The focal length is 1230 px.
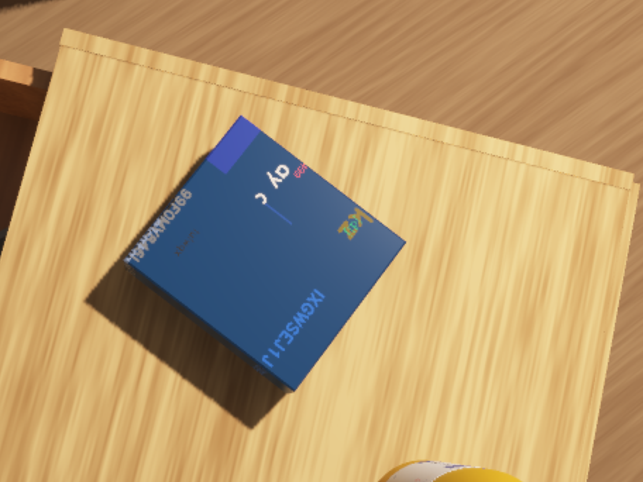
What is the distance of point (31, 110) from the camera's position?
55.9 centimetres

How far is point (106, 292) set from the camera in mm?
481

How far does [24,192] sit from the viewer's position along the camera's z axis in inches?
19.00

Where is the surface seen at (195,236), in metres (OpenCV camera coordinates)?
(-0.047, -0.002, 0.457)

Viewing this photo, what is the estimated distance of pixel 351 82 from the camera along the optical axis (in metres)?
0.707

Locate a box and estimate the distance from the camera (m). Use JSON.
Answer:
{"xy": [264, 255], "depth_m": 0.459}

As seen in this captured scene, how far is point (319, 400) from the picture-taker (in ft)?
1.591

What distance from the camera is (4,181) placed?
57.2cm

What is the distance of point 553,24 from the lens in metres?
0.727

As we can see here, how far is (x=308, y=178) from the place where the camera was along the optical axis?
46.5cm

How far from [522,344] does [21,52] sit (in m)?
0.344

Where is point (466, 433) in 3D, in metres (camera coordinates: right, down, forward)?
(0.057, 0.076, 0.490)
